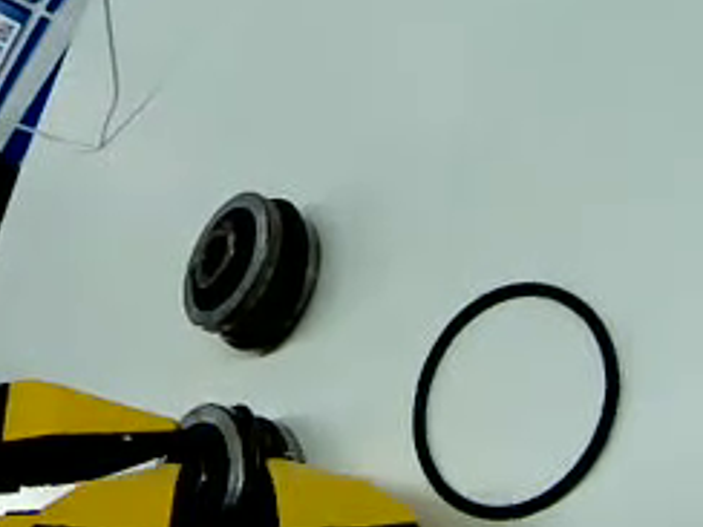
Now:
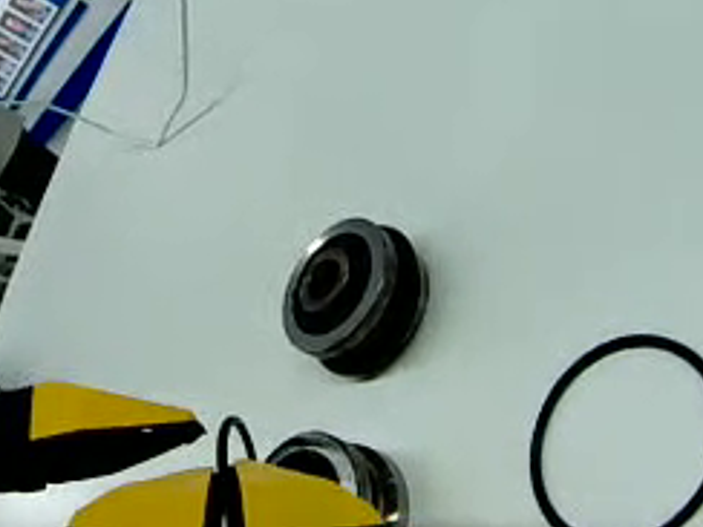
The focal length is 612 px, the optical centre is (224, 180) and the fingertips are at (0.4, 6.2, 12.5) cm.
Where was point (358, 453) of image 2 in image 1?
[253, 423]
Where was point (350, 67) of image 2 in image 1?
[257, 51]
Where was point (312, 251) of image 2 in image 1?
[208, 229]
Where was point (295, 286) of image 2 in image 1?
[193, 265]
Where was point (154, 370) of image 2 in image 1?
[102, 367]
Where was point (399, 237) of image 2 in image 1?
[287, 208]
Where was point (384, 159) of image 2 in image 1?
[284, 136]
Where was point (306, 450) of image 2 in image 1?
[201, 422]
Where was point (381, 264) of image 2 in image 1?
[265, 234]
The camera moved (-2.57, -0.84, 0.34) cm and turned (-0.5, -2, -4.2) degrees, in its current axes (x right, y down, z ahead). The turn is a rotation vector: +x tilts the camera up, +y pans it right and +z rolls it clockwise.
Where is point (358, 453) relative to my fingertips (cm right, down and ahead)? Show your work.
Same point in image 1: (253, 423)
Lens distortion: too large to triangulate
Depth ≈ 13.2 cm
Right of the camera ≈ 3.2 cm
Down from the camera ≈ 6.5 cm
From the fingertips = (right, down, depth) − fingertips = (3.2, 6.5, 13.2) − (0.4, 6.2, 12.5) = (2.8, 0.3, 0.7) cm
Would the fingertips close on that exact spot? maybe
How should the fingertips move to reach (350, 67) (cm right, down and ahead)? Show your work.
Same point in image 1: (257, 51)
Lens distortion: small
With the camera's turn undone = (257, 51) rotated by (0.5, 2, 4.2) degrees = (288, 49)
Shift in x = 288 − 350 = -62 px
Pixels from centre = 288 − 224 = 64 px
Depth = (focal length × move right − pixels from centre × move ahead) ÷ shift = (612 × (-2.57) − 64 × 0.34) ÷ (-62) = (-1572.84 − 21.76) ÷ (-62) = -1594.6 ÷ (-62) = 25.7 cm
Right of the camera = (x − centre x) × depth ÷ focal length = (350 − 224) × 25.7 ÷ 612 = 5.3 cm
Down from the camera = (y − centre y) × depth ÷ focal length = (67 − 180) × 25.7 ÷ 612 = -4.7 cm
From the fingertips = (right, down, depth) − fingertips = (5.3, -4.7, 25.7) − (0.4, 6.2, 12.5) = (4.9, -10.9, 13.2) cm
Would the fingertips close on that exact spot? no
